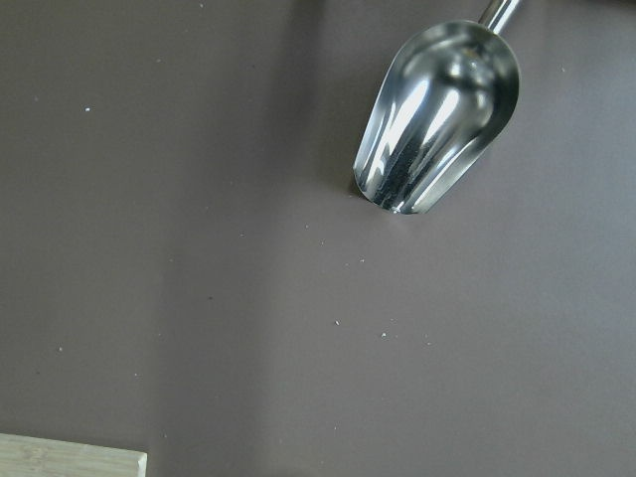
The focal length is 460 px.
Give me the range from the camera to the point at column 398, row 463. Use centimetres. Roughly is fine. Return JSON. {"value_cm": 38}
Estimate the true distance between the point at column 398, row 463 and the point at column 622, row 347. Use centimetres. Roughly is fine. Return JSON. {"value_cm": 21}
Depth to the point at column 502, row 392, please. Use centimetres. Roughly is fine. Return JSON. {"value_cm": 38}
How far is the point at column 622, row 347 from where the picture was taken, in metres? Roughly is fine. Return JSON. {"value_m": 0.38}
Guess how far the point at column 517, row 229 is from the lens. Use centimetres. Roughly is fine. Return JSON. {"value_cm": 38}
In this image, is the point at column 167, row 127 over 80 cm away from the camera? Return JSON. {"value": false}
